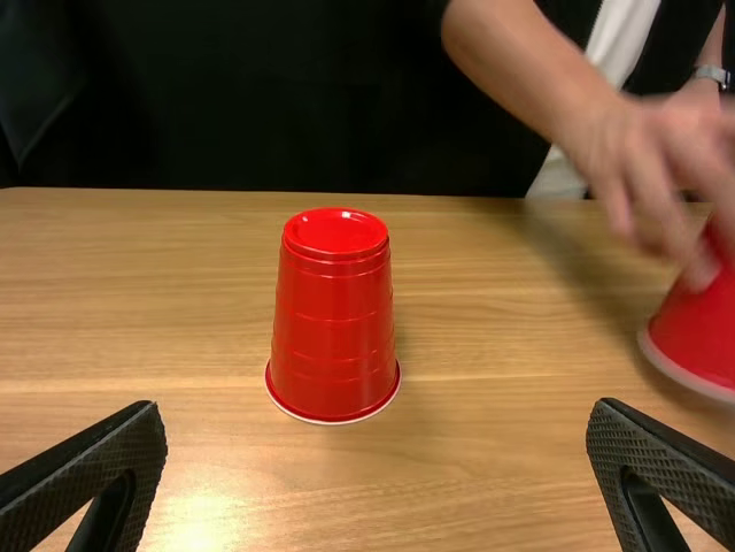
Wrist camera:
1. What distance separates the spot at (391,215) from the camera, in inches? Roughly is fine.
22 inches
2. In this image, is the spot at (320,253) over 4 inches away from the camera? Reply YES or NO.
YES
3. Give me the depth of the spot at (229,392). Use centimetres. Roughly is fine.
30 centimetres
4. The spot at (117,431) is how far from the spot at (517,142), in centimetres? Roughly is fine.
63 centimetres
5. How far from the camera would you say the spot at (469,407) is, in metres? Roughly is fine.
0.30 metres
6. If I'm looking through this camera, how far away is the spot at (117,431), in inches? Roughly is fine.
3 inches
